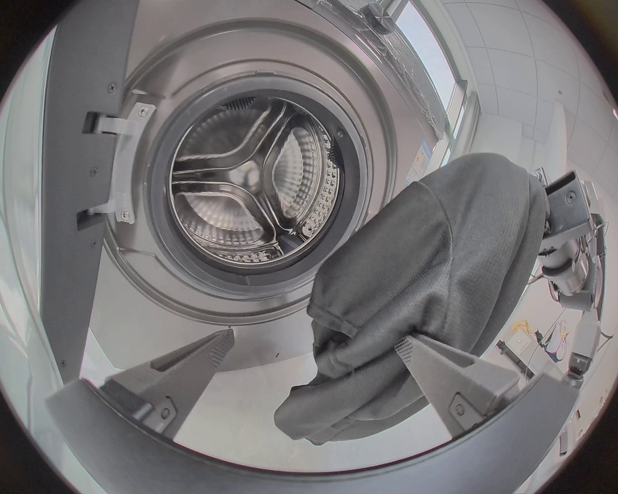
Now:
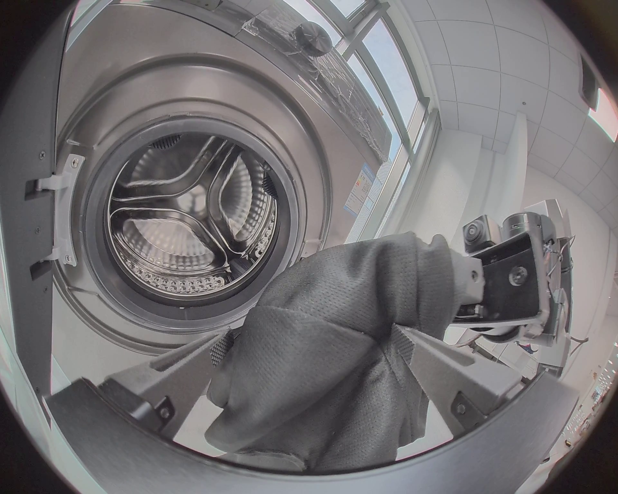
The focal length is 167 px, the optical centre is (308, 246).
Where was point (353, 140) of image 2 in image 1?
[415, 114]
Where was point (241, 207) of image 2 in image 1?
[289, 186]
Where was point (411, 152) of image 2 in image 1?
[452, 136]
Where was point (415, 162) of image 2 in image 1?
[456, 147]
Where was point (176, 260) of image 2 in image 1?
[224, 235]
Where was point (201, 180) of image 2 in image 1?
[254, 155]
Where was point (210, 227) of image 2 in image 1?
[262, 202]
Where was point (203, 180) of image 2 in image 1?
[256, 155]
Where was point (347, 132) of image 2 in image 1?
[410, 106]
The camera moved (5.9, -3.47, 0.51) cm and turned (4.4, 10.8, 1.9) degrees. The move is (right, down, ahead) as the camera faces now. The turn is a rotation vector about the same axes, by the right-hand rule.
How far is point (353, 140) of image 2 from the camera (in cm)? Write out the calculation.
In image 1: (415, 114)
Lens distortion: too large to triangulate
Estimated depth ≈ 26.8 cm
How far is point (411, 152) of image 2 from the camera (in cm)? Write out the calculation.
In image 1: (452, 136)
Lens distortion: too large to triangulate
Estimated depth ≈ 190.7 cm
